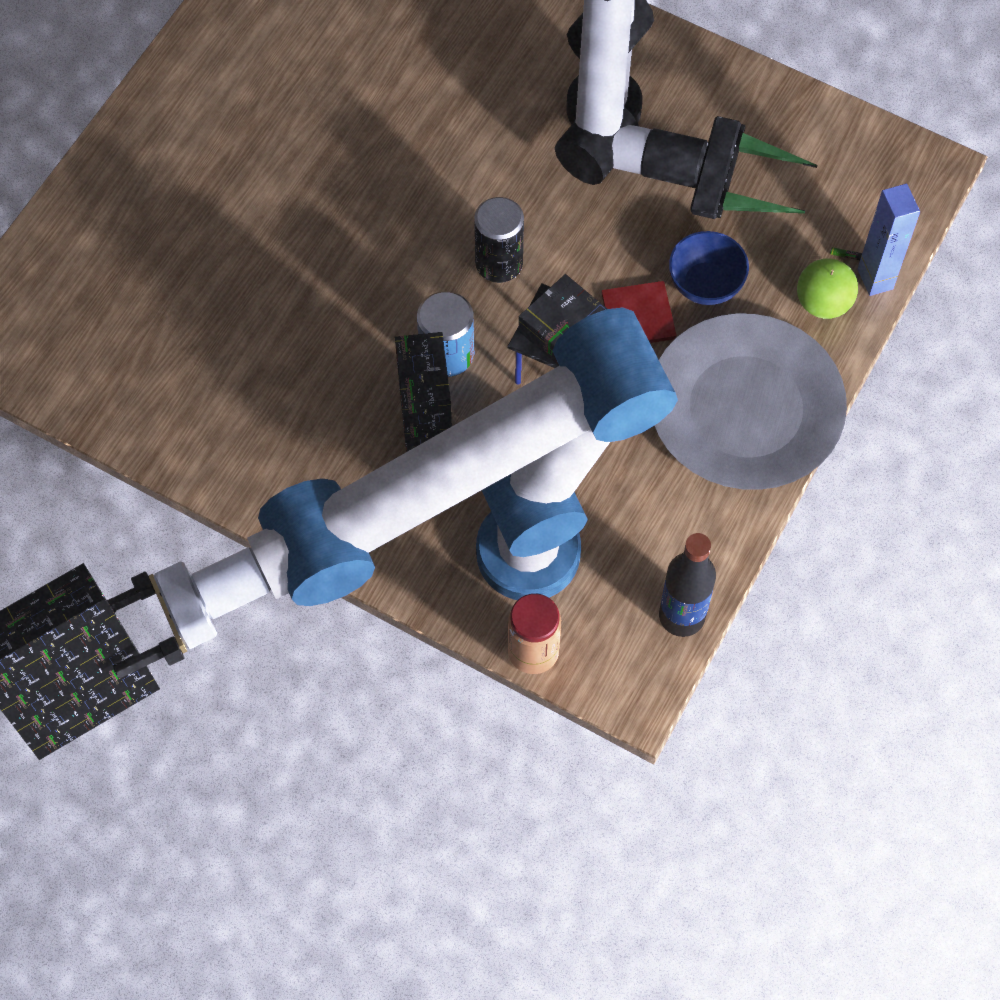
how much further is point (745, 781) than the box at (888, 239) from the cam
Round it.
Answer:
0.6m
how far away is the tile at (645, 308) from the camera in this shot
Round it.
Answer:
2.8m
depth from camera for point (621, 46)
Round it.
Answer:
2.7m
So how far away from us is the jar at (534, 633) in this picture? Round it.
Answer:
2.5m
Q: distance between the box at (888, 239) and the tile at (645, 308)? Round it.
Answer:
0.3m
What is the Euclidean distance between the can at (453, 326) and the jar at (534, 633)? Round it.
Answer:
0.4m
